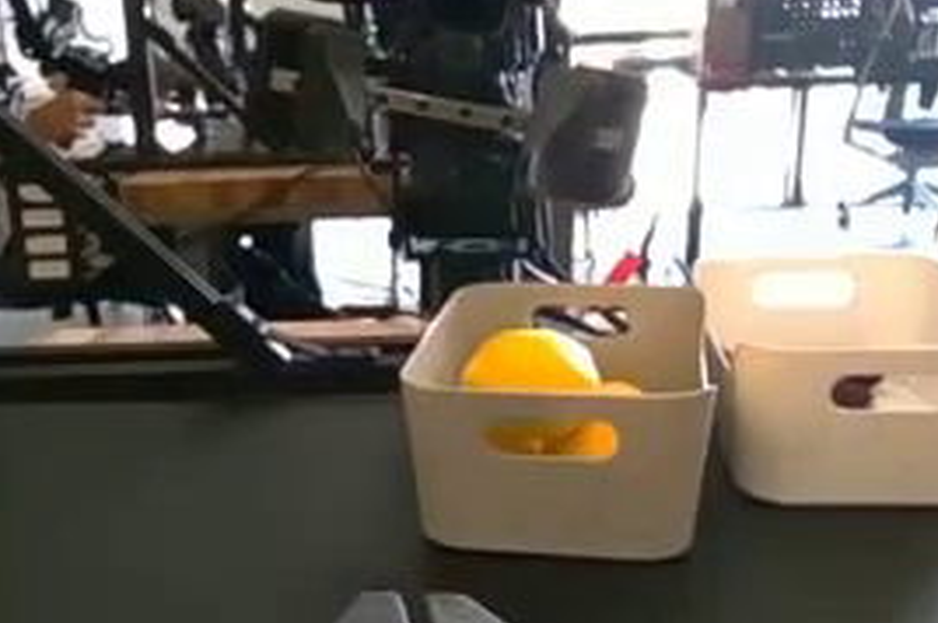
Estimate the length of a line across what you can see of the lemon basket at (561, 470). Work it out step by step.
Physical size ≈ 13.3 cm
Edge pixels: (407, 421), (712, 421)
Size in the image = 712 - 407 = 305 px
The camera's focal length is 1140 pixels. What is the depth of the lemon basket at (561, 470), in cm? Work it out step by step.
Depth = focal length * physical size / size in the image = 1140 * 13.3 / 305 = 49.7 cm
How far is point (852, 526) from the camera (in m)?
0.526
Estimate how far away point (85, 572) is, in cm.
54.0
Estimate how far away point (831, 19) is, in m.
2.905
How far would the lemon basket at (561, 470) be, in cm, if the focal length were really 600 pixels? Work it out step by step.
Depth = focal length * physical size / size in the image = 600 * 13.3 / 305 = 26.2 cm
